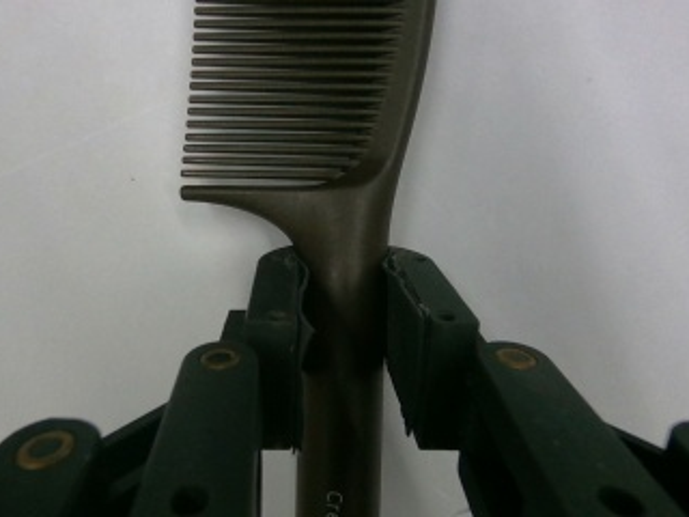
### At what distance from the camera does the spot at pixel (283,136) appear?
about 8.7 centimetres

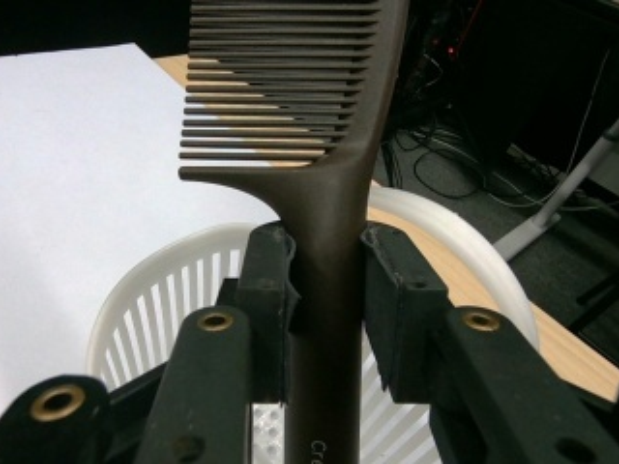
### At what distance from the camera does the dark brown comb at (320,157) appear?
about 8.9 centimetres

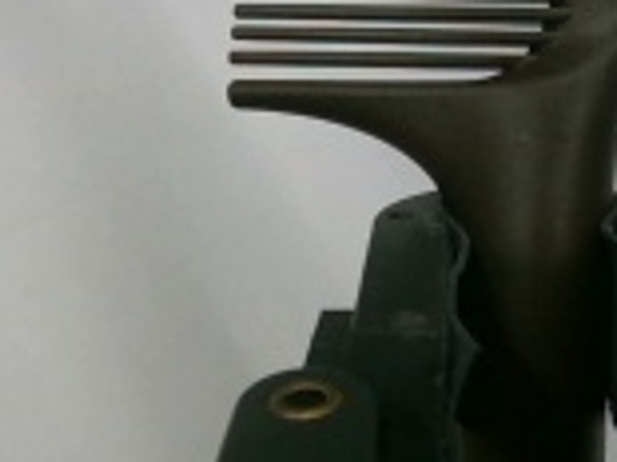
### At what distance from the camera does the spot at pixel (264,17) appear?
about 9.7 centimetres

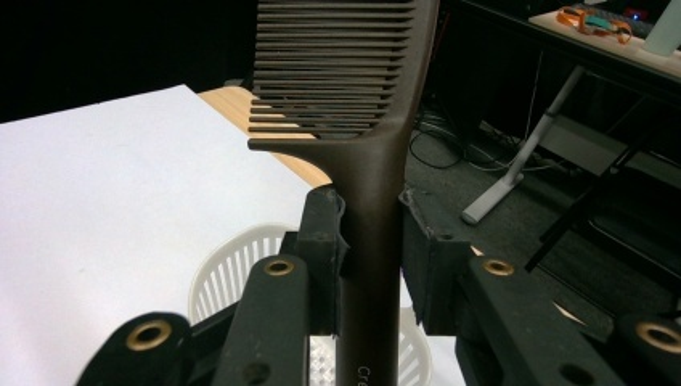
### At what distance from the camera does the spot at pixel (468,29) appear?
about 158.4 centimetres

